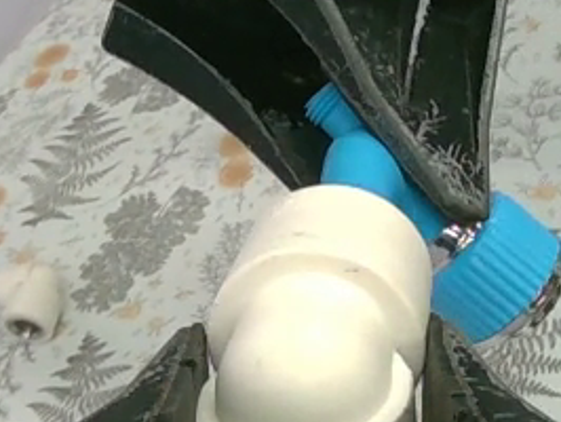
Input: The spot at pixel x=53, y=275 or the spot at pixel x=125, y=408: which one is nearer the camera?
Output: spot at pixel x=125, y=408
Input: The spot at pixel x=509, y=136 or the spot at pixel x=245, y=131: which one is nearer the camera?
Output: spot at pixel x=245, y=131
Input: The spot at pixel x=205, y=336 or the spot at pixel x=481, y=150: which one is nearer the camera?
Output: spot at pixel x=205, y=336
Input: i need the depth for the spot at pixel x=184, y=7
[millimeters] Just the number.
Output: 244
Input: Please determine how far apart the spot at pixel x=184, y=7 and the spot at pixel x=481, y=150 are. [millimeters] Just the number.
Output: 97
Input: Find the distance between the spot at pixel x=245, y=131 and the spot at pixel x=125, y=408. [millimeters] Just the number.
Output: 149
